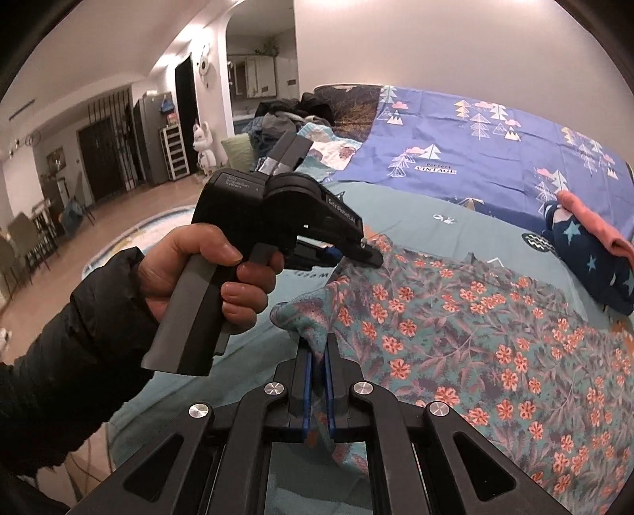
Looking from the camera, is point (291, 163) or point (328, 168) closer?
point (291, 163)

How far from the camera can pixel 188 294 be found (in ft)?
0.41

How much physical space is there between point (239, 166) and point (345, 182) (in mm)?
606

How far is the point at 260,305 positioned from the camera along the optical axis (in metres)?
0.15

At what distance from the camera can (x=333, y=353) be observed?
0.10m

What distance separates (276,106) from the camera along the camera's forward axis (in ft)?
3.45

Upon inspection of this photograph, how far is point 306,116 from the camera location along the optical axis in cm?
109.8

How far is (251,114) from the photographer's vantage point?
2.62 meters

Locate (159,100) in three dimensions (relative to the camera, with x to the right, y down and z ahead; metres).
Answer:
(-2.598, -2.911, 2.524)

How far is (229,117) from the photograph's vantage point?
7.291ft

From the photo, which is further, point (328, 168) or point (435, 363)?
point (328, 168)

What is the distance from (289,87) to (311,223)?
3.77 m

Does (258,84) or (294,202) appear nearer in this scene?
(294,202)

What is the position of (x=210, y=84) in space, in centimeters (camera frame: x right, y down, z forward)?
(-130.6, -235.4, 202.2)

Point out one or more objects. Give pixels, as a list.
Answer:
- black padded sleeve (79, 349)

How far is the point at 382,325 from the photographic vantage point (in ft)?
0.65

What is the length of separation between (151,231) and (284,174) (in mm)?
755

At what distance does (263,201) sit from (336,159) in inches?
39.93
